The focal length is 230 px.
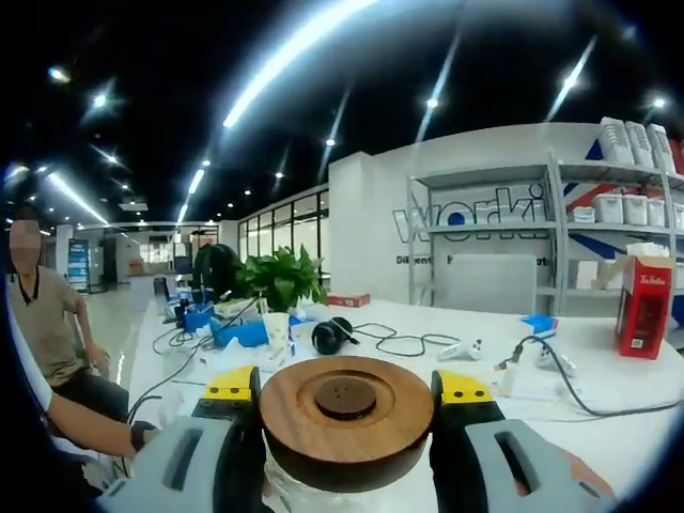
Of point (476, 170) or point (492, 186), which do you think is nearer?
point (476, 170)

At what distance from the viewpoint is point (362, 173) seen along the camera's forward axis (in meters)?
3.047

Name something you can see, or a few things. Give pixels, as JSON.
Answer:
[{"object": "seated person", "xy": [48, 321]}]

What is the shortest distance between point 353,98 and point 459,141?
4.451 ft

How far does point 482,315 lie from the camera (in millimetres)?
813

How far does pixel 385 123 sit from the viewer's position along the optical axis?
100.28 inches

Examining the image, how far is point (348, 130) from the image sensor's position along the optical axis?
2734 mm

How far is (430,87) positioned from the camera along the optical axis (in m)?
1.746

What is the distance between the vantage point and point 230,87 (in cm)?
149.9

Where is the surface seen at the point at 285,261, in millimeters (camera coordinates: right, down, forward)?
(-245, -8, 809)

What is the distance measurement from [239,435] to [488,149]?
9.545ft

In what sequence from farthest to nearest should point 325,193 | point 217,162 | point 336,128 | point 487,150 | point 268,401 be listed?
point 325,193
point 217,162
point 336,128
point 487,150
point 268,401

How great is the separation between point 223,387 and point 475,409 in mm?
99

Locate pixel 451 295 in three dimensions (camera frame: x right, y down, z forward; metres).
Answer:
(0.476, 0.155, 1.024)

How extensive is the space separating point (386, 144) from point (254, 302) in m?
3.055

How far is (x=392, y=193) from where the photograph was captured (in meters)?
2.973

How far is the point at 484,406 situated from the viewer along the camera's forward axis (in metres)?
0.063

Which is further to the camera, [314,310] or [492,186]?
[492,186]
